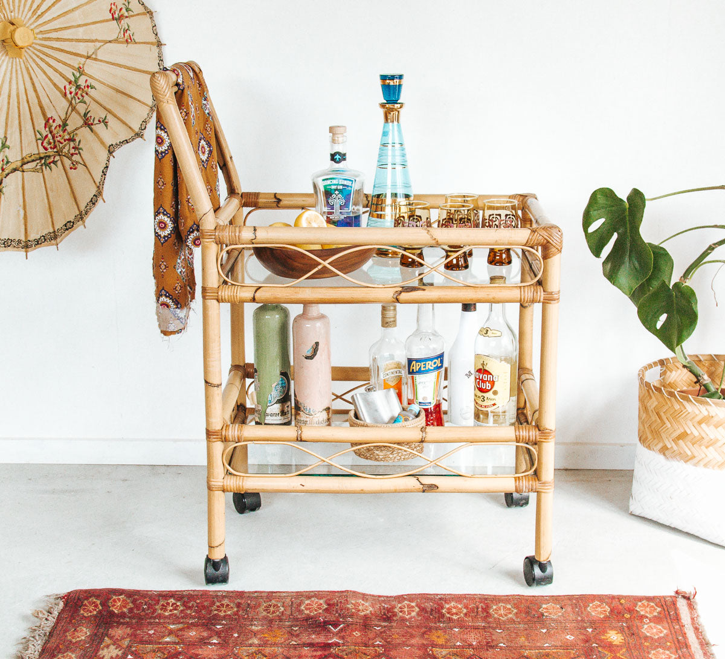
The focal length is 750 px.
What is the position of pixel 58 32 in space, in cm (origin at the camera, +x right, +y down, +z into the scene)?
(-70, -68, 172)

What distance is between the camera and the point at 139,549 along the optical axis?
1.59 meters

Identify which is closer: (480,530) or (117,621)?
(117,621)

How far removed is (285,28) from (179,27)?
9.9 inches

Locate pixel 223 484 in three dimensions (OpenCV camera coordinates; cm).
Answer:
(-26, 29, 142)

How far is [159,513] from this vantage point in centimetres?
175

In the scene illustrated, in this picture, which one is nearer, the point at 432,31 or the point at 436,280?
the point at 436,280

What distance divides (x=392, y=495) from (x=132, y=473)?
0.69 meters

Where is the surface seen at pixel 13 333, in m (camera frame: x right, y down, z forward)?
(-0.92, 0.01, 1.97)

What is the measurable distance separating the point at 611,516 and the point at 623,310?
1.69ft

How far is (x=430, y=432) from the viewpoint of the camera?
1398 mm

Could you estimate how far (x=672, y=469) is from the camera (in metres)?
1.62

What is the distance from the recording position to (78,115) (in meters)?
1.76

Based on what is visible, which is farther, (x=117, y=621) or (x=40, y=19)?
(x=40, y=19)

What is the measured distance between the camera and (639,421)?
170 centimetres

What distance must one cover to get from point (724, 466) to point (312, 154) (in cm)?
116

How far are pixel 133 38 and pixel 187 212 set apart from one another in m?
0.62

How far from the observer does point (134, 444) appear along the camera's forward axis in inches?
78.8

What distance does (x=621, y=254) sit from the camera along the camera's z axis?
4.93 ft

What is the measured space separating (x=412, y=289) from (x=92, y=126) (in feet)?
3.05

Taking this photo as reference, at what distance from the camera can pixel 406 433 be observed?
1396 millimetres
